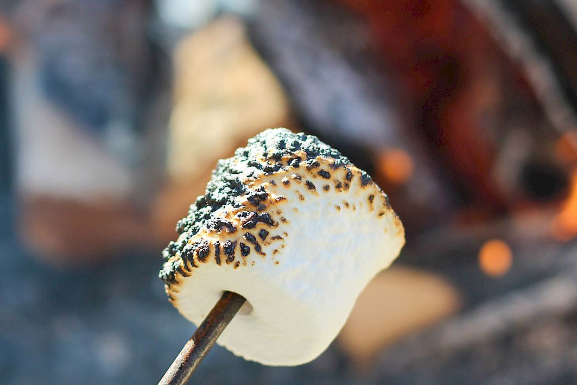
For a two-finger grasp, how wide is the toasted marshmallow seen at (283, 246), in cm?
The span of the toasted marshmallow seen at (283, 246) from edge to edge is 3.0 cm.
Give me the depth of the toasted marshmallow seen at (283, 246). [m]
Seen from the camera, the toasted marshmallow seen at (283, 246) lies at a depth of 0.134 m.
